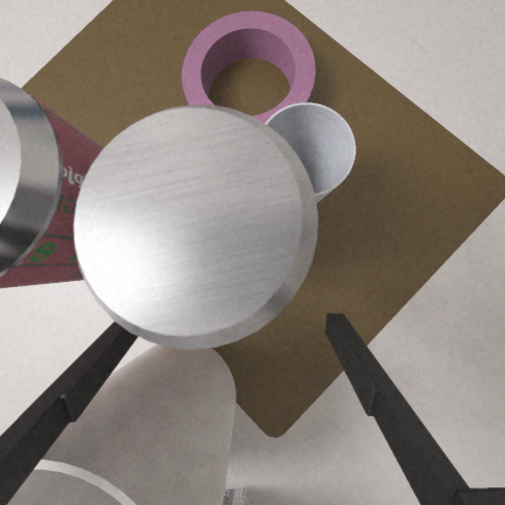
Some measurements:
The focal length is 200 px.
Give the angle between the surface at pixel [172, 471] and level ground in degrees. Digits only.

89

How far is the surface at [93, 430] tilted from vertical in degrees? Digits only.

1

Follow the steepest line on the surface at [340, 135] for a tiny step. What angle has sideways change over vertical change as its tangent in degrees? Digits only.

3

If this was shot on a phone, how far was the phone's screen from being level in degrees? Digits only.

4

